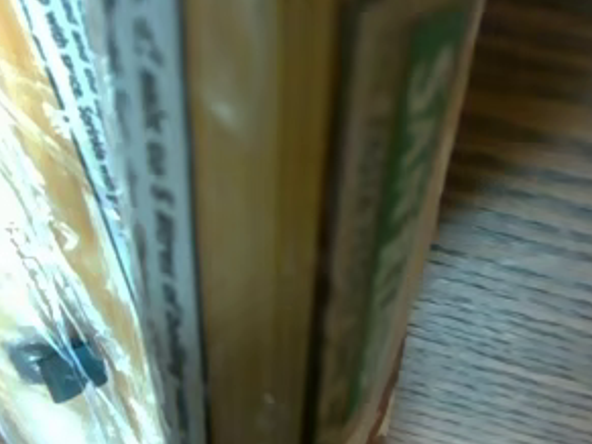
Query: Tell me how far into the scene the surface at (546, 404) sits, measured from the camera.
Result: 110 millimetres
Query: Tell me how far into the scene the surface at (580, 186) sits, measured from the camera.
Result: 85 millimetres
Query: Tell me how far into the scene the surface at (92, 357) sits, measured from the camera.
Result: 126 millimetres
